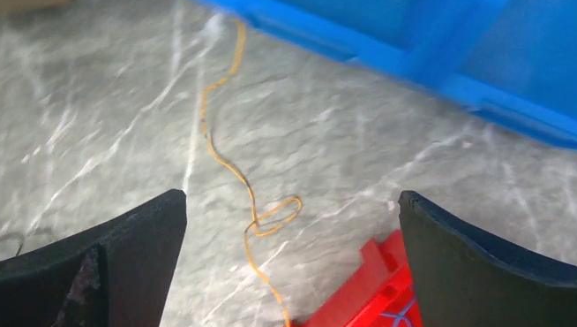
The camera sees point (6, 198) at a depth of 304 millimetres.
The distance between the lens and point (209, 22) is 279 millimetres.
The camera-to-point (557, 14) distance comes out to 261 millimetres.
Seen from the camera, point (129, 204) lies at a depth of 299 millimetres.
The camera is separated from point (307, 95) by 281 millimetres.
